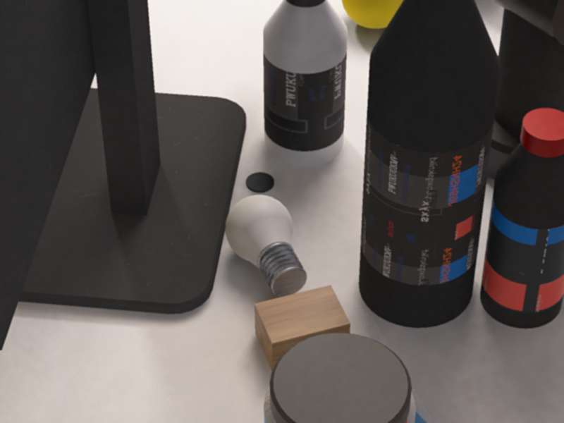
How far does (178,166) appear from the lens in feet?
3.46

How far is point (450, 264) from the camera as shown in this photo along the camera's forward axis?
92.0 cm

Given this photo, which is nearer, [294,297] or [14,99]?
[14,99]

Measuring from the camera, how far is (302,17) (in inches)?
39.22

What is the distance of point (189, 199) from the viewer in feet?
3.38

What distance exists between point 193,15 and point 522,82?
31.6 cm

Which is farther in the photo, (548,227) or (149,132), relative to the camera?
(149,132)

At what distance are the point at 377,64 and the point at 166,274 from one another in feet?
0.74

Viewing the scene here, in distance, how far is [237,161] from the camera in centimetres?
106.2

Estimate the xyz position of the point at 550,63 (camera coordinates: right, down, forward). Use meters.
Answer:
(0.182, -0.100, 0.997)

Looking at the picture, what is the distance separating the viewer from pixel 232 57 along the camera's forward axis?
1.17m

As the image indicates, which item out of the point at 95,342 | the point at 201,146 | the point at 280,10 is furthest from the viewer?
the point at 201,146

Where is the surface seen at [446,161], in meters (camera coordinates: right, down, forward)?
(0.096, -0.029, 0.858)

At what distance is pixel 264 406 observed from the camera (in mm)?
777

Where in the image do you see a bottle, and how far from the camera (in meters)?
(527,228), 0.894 meters

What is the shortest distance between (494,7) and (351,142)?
212 millimetres

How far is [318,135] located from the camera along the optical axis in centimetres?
105.1

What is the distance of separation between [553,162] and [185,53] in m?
0.39

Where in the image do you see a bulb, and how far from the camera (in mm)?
(266, 242), 962 mm
